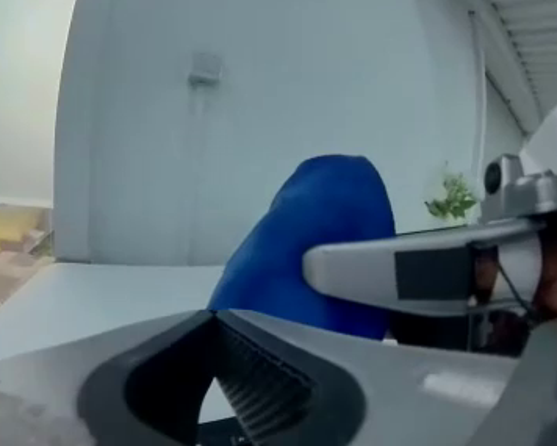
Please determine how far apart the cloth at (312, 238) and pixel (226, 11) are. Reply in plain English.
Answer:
Best guess: 0.707 m.
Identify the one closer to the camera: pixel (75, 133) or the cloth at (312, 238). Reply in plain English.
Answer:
Closer: the cloth at (312, 238)
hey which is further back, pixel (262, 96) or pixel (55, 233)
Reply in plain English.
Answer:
Pixel (262, 96), it's more distant.
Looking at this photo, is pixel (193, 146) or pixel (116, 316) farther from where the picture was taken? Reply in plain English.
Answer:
Pixel (193, 146) sits farther back.
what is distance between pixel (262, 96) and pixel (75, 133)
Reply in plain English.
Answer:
The distance is about 0.512 m.
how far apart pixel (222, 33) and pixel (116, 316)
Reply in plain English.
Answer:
I get 0.710 m.
